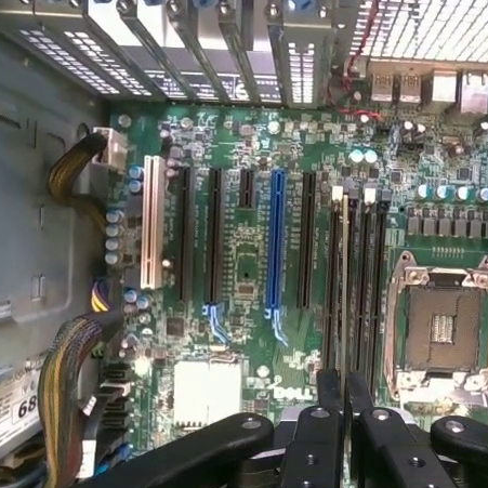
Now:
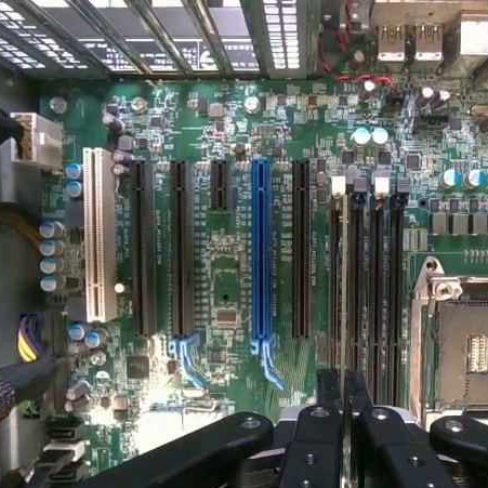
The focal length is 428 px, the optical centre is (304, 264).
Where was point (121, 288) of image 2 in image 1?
[168, 263]
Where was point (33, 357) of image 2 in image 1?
[105, 309]
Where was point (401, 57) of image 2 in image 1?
[389, 98]
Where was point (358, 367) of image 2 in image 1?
[346, 334]
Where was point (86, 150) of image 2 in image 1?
[146, 157]
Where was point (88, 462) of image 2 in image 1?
[132, 399]
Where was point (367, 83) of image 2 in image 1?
[362, 117]
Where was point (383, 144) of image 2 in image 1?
[373, 163]
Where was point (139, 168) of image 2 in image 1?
[185, 172]
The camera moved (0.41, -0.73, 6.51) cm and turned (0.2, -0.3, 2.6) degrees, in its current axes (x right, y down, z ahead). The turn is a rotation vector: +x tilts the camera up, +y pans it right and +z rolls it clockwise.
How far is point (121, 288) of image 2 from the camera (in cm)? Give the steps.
In image 1: (168, 263)
Lens distortion: small
With the camera's turn undone = (168, 263) rotated by (-0.2, 0.3, -2.6) degrees = (171, 271)
Shift in x = 171 − 121 = 50 px
Pixels from centre = 171 − 304 = -133 px
Depth = (focal length × move right − pixels from centre × move ahead) ÷ shift = (428 × 0.41 − (-133) × 6.51) ÷ 50 = (175.48 − (-865.83)) ÷ 50 = 1041.31 ÷ 50 = 20.8 cm
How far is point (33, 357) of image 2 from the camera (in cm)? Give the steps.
In image 1: (105, 309)
Lens distortion: small
With the camera's turn undone = (105, 309) rotated by (-0.2, 0.3, -2.6) degrees = (110, 319)
Shift in x = 110 − 33 = 77 px
Pixels from centre = 110 − 304 = -194 px
Depth = (focal length × move right − pixels from centre × move ahead) ÷ shift = (428 × 0.41 − (-194) × 6.51) ÷ 77 = (175.48 − (-1262.94)) ÷ 77 = 1438.42 ÷ 77 = 18.7 cm
